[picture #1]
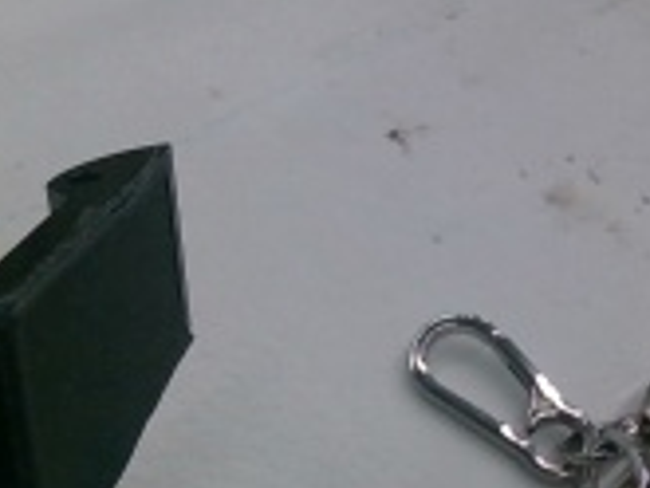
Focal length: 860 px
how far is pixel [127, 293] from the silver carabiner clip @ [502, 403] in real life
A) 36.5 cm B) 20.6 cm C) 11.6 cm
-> C)
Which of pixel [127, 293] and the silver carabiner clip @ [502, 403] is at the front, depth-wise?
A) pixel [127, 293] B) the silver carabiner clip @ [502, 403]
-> A)
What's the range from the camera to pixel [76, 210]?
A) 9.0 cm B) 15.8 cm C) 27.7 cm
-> A)
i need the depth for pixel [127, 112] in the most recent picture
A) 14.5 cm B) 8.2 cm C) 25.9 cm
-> C)
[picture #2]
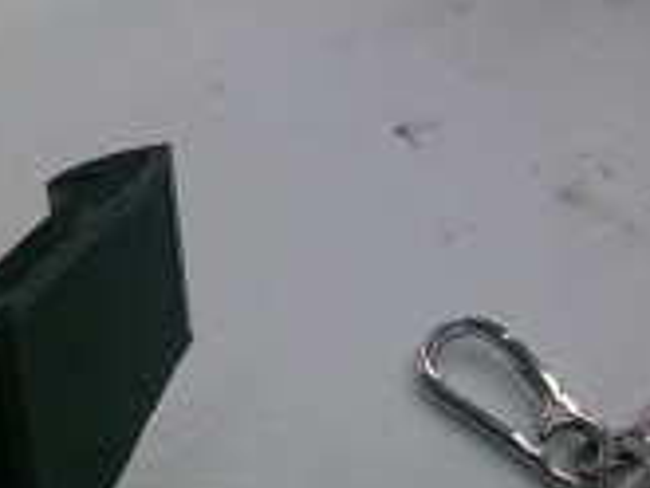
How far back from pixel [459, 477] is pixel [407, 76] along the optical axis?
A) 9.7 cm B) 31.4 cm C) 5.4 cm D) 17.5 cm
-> A)
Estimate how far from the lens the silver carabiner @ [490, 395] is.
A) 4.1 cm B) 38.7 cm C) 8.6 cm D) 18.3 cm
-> D)
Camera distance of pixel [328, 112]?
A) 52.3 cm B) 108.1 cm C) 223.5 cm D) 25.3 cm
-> D)
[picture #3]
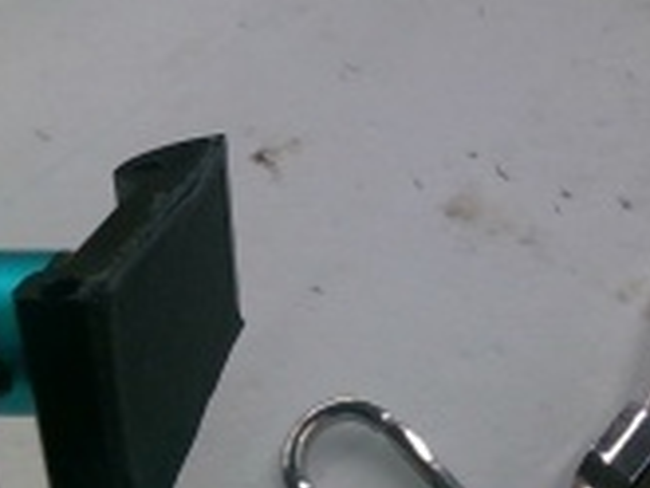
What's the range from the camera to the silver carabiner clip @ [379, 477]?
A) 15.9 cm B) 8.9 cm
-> A)
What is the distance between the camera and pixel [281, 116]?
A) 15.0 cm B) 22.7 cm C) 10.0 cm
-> B)
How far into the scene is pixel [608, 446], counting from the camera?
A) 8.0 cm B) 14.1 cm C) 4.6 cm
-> B)
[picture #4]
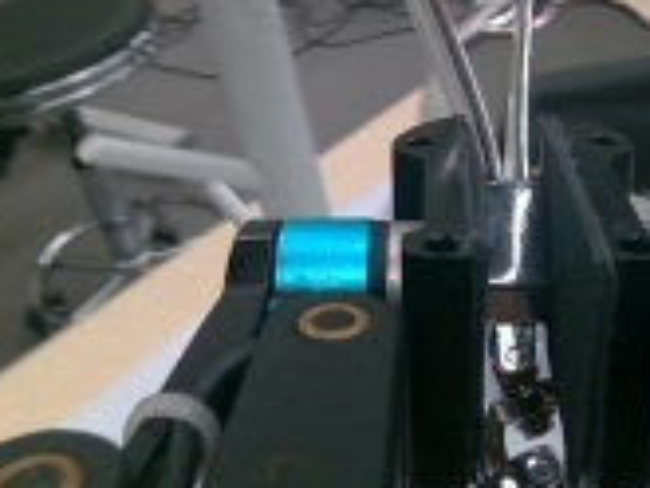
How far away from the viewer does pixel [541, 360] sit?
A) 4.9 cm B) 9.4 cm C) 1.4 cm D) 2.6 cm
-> B)
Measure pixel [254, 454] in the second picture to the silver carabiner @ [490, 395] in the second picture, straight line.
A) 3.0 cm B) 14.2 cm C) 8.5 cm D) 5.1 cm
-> D)
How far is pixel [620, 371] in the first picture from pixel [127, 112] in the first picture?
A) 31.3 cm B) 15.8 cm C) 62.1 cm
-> B)
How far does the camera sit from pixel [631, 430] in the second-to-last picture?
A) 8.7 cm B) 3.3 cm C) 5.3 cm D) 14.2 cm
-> D)
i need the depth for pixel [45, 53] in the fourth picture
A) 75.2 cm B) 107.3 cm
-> B)
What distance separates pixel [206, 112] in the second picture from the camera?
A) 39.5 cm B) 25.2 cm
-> B)
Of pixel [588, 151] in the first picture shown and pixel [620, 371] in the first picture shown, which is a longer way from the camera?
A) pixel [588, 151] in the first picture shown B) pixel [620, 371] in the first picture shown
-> A)
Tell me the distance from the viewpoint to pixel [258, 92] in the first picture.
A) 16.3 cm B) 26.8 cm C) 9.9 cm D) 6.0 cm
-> B)
